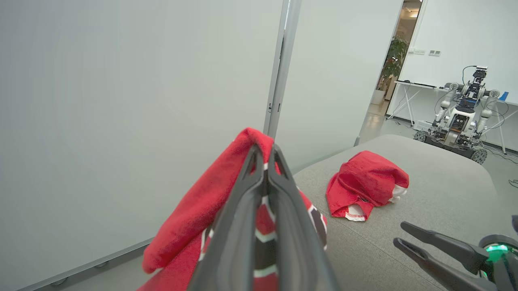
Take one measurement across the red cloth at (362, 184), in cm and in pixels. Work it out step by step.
True span: about 18.2 cm
Endpoints: (330, 210), (392, 162)
Span in the image = sqrt((392 - 330)^2 + (210 - 162)^2) = 78 px
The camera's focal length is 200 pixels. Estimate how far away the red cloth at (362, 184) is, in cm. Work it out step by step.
Distance from the camera = focal length * true span / span in the image = 200 * 18.2 / 78 = 46.7 cm
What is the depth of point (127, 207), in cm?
52.7
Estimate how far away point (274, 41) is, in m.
0.66
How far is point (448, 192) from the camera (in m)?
0.56
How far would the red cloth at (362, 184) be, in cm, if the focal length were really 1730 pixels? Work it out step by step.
Distance from the camera = focal length * true span / span in the image = 1730 * 18.2 / 78 = 403.7 cm
